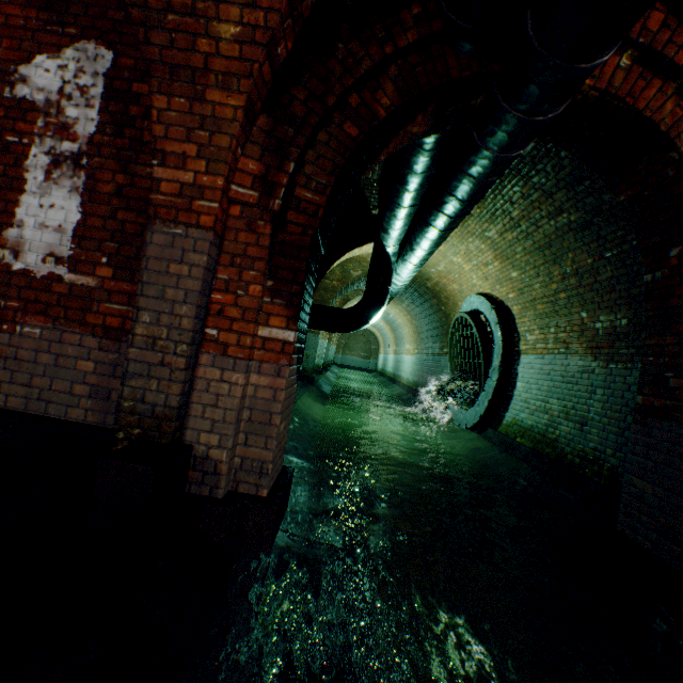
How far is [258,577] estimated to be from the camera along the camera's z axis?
228 cm

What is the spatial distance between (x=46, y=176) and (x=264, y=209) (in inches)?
69.6

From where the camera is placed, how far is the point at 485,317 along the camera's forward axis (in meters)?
8.04

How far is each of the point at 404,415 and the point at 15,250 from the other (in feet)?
33.1

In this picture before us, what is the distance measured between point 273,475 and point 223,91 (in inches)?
113

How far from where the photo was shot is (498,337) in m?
7.28

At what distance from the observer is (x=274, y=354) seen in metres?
2.65

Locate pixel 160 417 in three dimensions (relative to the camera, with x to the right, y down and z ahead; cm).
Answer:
(-127, 54, 240)

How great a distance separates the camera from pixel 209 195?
95.0 inches

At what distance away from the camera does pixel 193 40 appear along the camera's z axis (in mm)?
2260

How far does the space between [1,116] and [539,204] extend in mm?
6163

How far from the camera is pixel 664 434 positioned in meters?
2.90

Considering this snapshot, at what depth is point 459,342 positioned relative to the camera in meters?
9.25

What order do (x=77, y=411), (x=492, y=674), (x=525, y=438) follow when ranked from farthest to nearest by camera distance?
(x=525, y=438) → (x=77, y=411) → (x=492, y=674)

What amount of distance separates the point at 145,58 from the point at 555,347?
6314 mm

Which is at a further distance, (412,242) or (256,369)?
(412,242)

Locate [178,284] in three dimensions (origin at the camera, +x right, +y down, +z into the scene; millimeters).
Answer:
(-1153, -405, 2420)

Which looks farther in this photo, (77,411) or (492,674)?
(77,411)

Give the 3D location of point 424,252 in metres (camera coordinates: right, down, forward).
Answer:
(1.53, -1.65, 6.33)

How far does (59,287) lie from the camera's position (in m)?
2.63

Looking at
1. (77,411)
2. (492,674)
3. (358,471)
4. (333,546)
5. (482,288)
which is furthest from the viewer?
(482,288)

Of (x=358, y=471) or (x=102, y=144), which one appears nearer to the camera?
(x=102, y=144)

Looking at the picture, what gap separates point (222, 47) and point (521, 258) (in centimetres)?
585
